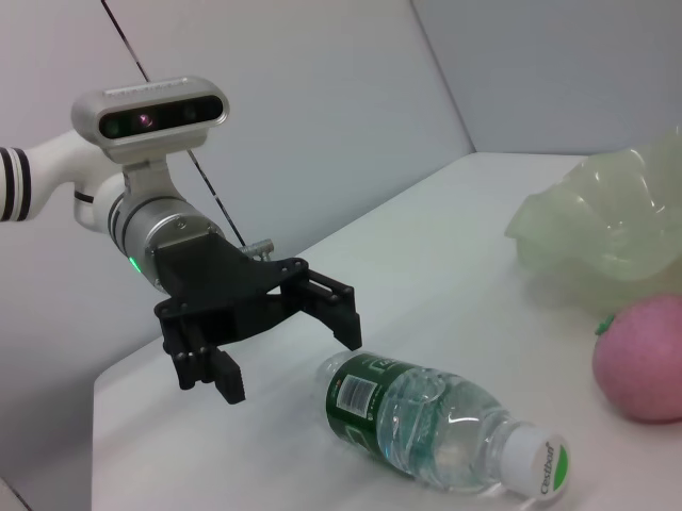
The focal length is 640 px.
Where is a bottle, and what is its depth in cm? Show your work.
Pixel: (426, 419)
Opposite edges: (420, 481), (463, 378)
Size in the image = sqrt((463 - 420)**2 + (481 - 378)**2) = 112 px
Real size ~ 6.0 cm
Distance = focal length * real size / size in the image = 640 * 6.0 / 112 = 34.3 cm
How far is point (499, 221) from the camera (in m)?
0.663
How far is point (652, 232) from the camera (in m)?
0.504
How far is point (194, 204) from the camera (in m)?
0.861
